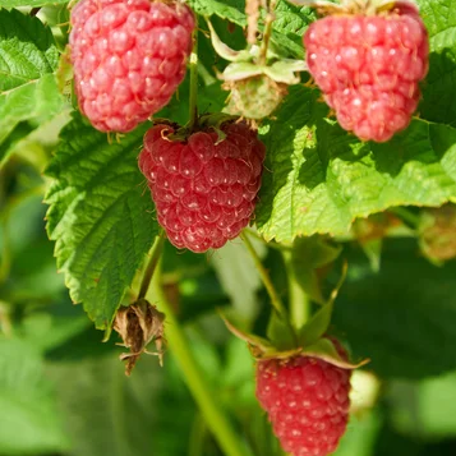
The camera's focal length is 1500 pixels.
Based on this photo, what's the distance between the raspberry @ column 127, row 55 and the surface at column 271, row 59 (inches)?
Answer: My estimate is 0.9 inches.
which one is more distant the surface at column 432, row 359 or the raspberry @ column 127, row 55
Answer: I think the surface at column 432, row 359.
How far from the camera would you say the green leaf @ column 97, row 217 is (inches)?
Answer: 9.7 inches, roughly.
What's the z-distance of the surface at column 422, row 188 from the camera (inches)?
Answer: Approximately 9.0 inches.
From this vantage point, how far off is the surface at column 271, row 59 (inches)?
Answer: 8.9 inches.
